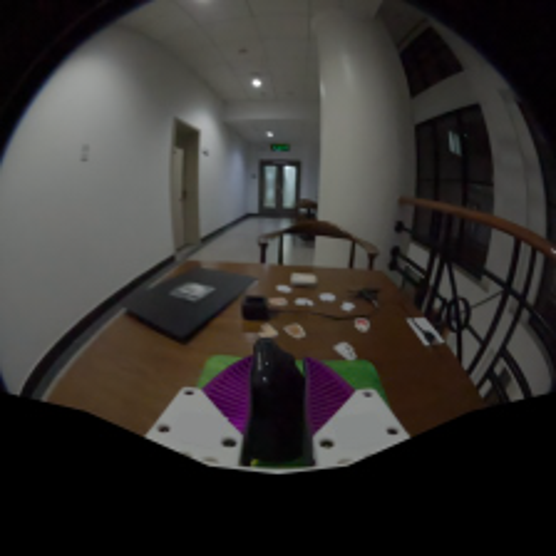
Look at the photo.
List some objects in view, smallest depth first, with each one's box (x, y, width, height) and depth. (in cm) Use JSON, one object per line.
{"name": "small paper sticker", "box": [258, 323, 20, 15], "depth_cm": 38.8}
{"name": "small paper sticker", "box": [283, 323, 22, 17], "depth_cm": 39.0}
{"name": "small paper sticker", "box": [355, 318, 15, 15], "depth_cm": 41.3}
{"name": "black laptop", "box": [127, 268, 129, 72], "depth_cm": 42.5}
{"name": "wooden chair", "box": [258, 221, 122, 50], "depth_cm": 130.5}

